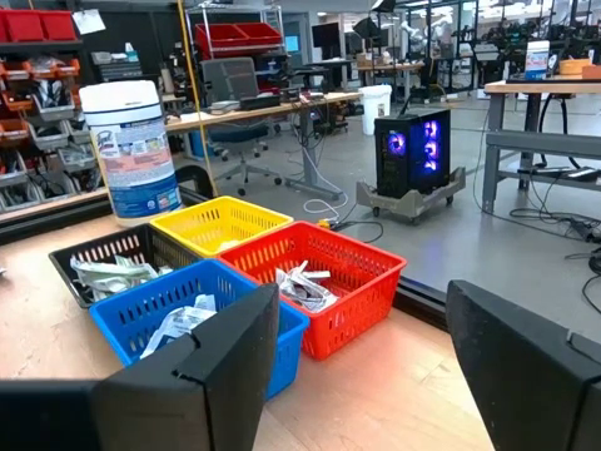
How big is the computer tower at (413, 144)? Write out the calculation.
Actual span ~ 49.9 cm
Opposite edges: (412, 114), (415, 188)
Apparent span = sqrt((415 - 412)**2 + (188 - 114)**2) = 74 px
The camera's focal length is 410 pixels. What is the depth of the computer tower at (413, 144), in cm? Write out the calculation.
Depth = focal length * actual span / apparent span = 410 * 49.9 / 74 = 276.5 cm
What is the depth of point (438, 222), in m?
2.773
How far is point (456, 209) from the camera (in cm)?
294.2
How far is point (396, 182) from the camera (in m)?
2.803
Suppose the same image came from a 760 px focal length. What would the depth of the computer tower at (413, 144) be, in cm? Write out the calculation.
Depth = focal length * actual span / apparent span = 760 * 49.9 / 74 = 512.5 cm
